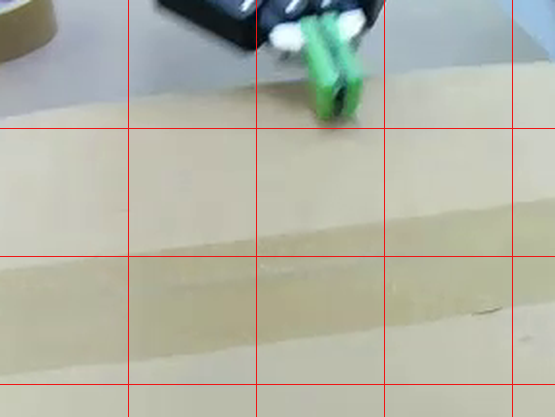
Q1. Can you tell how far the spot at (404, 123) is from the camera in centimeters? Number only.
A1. 29.1

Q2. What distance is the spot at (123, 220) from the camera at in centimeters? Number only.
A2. 24.9

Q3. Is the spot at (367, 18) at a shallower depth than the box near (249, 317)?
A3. No

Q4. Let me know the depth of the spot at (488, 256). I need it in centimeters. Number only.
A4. 22.7

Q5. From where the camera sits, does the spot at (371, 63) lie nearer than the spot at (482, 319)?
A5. No

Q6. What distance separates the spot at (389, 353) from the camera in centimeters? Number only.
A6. 19.8

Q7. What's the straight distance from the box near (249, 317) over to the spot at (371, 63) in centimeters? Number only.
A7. 38.3

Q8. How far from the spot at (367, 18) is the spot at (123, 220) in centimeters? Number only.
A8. 14.2

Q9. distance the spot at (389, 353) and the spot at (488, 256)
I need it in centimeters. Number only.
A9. 5.5

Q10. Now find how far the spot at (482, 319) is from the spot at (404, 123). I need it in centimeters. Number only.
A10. 11.0

